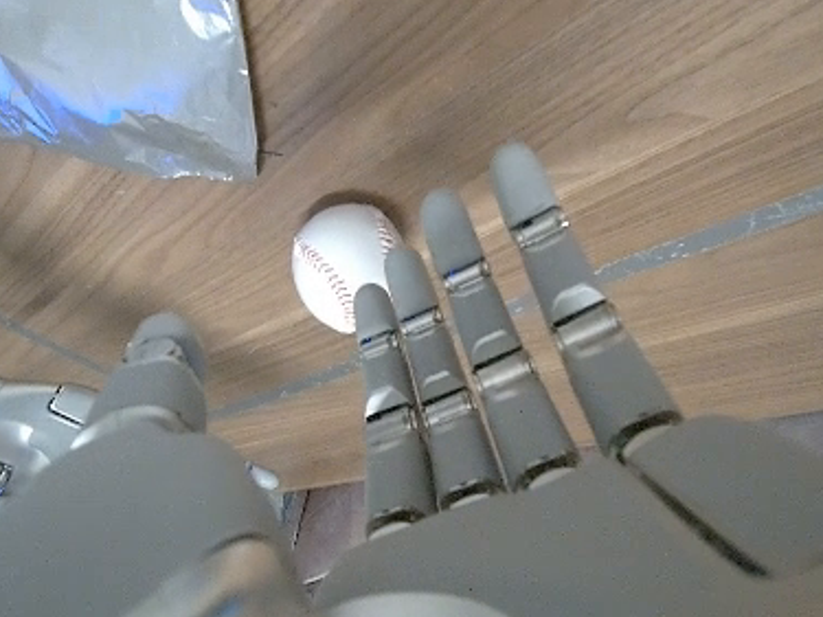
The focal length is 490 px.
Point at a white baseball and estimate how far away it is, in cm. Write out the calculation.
Pixel: (343, 242)
Edge pixels: (306, 306), (381, 212)
Apparent size = √((381 - 306)² + (306 - 212)²) = 120 px
True size ≈ 6.7 cm
Distance from the camera = focal length · true size / apparent size = 490 · 6.7 / 120 = 27.4 cm
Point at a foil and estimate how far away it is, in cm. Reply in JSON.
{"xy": [84, 60], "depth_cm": 24.4}
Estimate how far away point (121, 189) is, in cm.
32.7
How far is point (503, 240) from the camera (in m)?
0.322
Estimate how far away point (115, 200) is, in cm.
33.6
